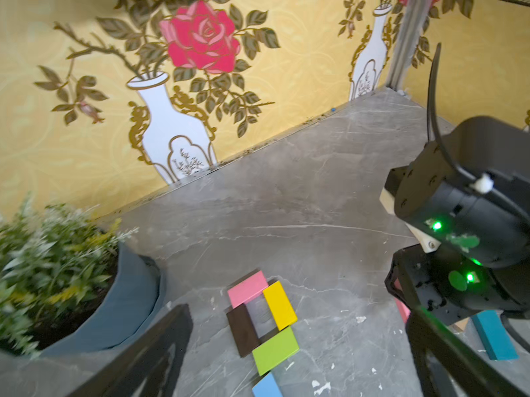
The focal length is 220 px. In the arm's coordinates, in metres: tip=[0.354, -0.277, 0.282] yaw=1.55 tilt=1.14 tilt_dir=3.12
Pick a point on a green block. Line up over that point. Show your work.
Green block: at (280, 346)
Going straight down, the gripper lands at: (298, 360)
Offset right in the image ≈ -0.024 m
Offset up in the image ≈ 0.013 m
Image right, in the arm's axes = (cos(yaw), sin(yaw)) = (cos(1.55), sin(1.55)) = (0.021, 1.000)
Image up, in the arm's axes = (-sin(yaw), cos(yaw)) = (-1.000, 0.021)
Move = offset right * image right + offset up * image up = -0.024 * (0.021, 1.000) + 0.013 * (-1.000, 0.021) = (-0.014, -0.024) m
New position = tip + move = (0.354, -0.277) + (-0.014, -0.024) = (0.340, -0.301) m
Distance to move = sqrt((-0.014)^2 + (-0.024)^2) = 0.028 m
Lined up before the move (within 0.02 m)? 0.028 >= 0.02, so no
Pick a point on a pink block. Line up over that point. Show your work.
Pink block: at (249, 288)
Going straight down, the gripper lands at: (298, 360)
Offset right in the image ≈ -0.075 m
Offset up in the image ≈ 0.086 m
Image right, in the arm's axes = (cos(yaw), sin(yaw)) = (cos(1.55), sin(1.55)) = (0.021, 1.000)
Image up, in the arm's axes = (-sin(yaw), cos(yaw)) = (-1.000, 0.021)
Move = offset right * image right + offset up * image up = -0.075 * (0.021, 1.000) + 0.086 * (-1.000, 0.021) = (-0.088, -0.073) m
New position = tip + move = (0.354, -0.277) + (-0.088, -0.073) = (0.266, -0.350) m
Distance to move = sqrt((-0.088)^2 + (-0.073)^2) = 0.114 m
Lined up before the move (within 0.02 m)? 0.114 >= 0.02, so no
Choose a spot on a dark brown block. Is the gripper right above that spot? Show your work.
Dark brown block: at (243, 330)
Going straight down, the gripper lands at: (298, 360)
Offset right in the image ≈ -0.079 m
Offset up in the image ≈ 0.033 m
Image right, in the arm's axes = (cos(yaw), sin(yaw)) = (cos(1.55), sin(1.55)) = (0.021, 1.000)
Image up, in the arm's axes = (-sin(yaw), cos(yaw)) = (-1.000, 0.021)
Move = offset right * image right + offset up * image up = -0.079 * (0.021, 1.000) + 0.033 * (-1.000, 0.021) = (-0.035, -0.078) m
New position = tip + move = (0.354, -0.277) + (-0.035, -0.078) = (0.319, -0.355) m
Distance to move = sqrt((-0.035)^2 + (-0.078)^2) = 0.085 m
Lined up (within 0.02 m)? 0.085 >= 0.02, so no
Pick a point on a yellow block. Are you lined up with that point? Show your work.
Yellow block: at (276, 296)
Going straight down, the gripper lands at: (298, 360)
Offset right in the image ≈ -0.033 m
Offset up in the image ≈ 0.074 m
Image right, in the arm's axes = (cos(yaw), sin(yaw)) = (cos(1.55), sin(1.55)) = (0.021, 1.000)
Image up, in the arm's axes = (-sin(yaw), cos(yaw)) = (-1.000, 0.021)
Move = offset right * image right + offset up * image up = -0.033 * (0.021, 1.000) + 0.074 * (-1.000, 0.021) = (-0.075, -0.031) m
New position = tip + move = (0.354, -0.277) + (-0.075, -0.031) = (0.279, -0.308) m
Distance to move = sqrt((-0.075)^2 + (-0.031)^2) = 0.081 m
Lined up (within 0.02 m)? 0.081 >= 0.02, so no
